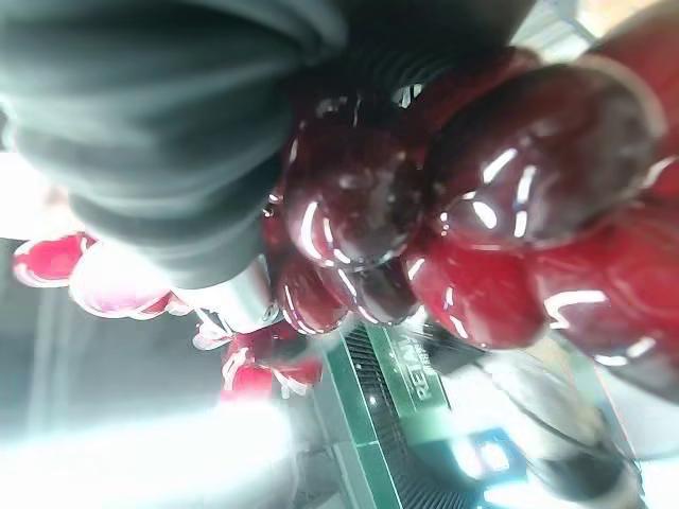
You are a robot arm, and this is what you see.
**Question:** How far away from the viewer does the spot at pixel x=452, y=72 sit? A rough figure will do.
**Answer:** 3 inches

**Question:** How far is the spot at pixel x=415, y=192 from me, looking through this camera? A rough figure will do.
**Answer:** 3 inches

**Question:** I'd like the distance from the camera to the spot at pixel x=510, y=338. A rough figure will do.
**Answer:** 3 inches

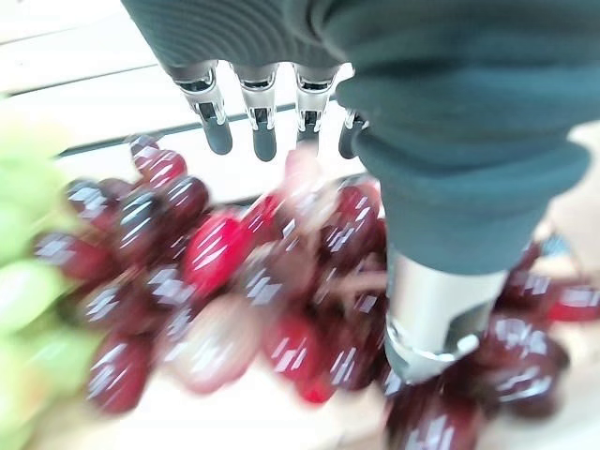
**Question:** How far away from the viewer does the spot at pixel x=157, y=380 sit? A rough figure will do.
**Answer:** 6 inches

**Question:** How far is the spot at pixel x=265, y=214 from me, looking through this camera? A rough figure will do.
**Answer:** 6 inches

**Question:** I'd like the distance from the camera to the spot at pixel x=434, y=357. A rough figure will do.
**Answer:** 3 inches

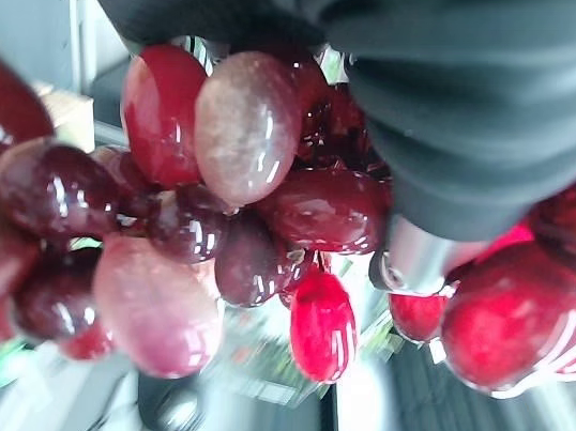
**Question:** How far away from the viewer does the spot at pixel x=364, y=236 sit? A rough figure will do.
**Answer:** 3 inches

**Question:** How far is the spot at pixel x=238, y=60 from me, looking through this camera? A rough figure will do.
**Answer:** 3 inches

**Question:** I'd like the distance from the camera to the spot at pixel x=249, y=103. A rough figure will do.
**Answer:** 3 inches

